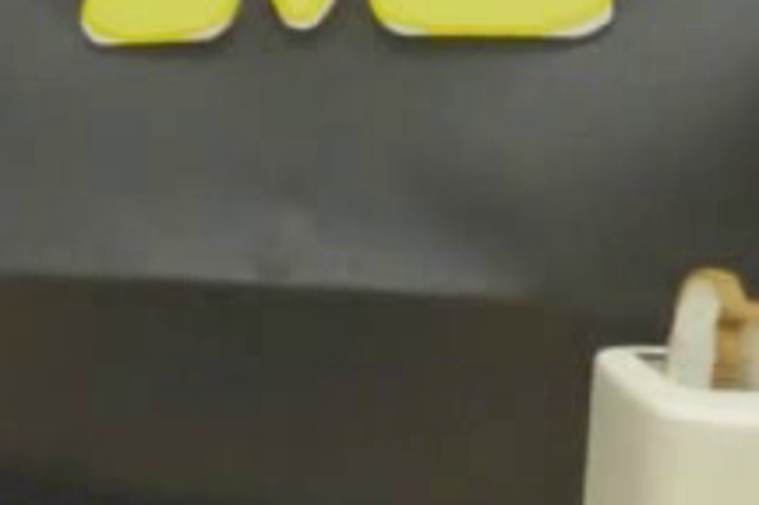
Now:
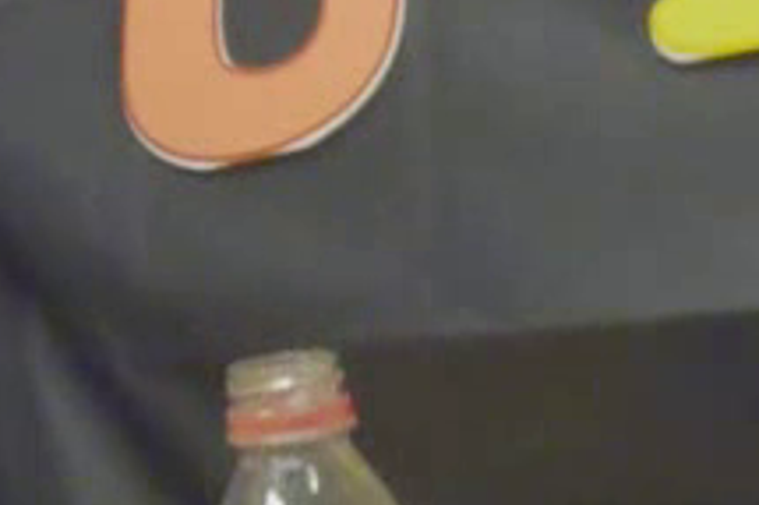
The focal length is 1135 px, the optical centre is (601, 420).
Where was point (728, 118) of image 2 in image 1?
[129, 100]
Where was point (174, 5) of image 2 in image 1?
out of view
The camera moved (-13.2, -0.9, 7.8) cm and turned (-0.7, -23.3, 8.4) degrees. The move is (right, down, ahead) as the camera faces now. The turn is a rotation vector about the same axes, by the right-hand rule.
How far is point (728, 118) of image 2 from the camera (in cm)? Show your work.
In image 1: (129, 100)
Lens distortion: too large to triangulate
Depth by eye ≈ 64.4 cm
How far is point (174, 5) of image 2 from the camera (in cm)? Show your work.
In image 1: out of view, so can't triangulate
Depth by eye ≈ 78.9 cm
